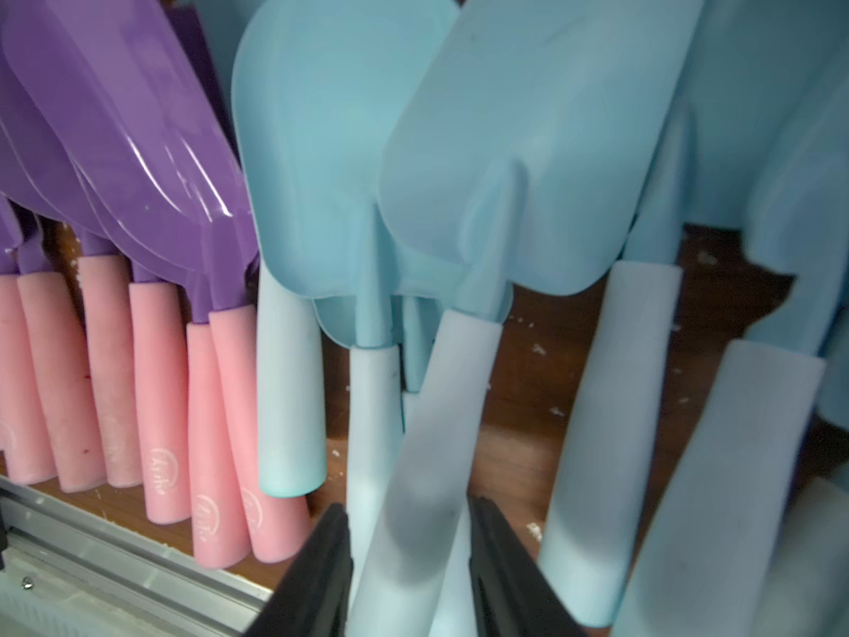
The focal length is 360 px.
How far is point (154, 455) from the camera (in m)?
0.173
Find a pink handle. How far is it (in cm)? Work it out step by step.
Position in the image: (60, 372)
Edge pixels: (44, 272), (85, 489)
Apparent span = √((85 − 44)² + (489 − 272)²) = 221 px
Physical span ≈ 11.2 cm
Depth = focal length × physical span ÷ apparent span = 360 × 11.2 ÷ 221 = 18.2 cm
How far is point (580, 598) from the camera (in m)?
0.114
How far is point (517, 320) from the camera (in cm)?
13.5
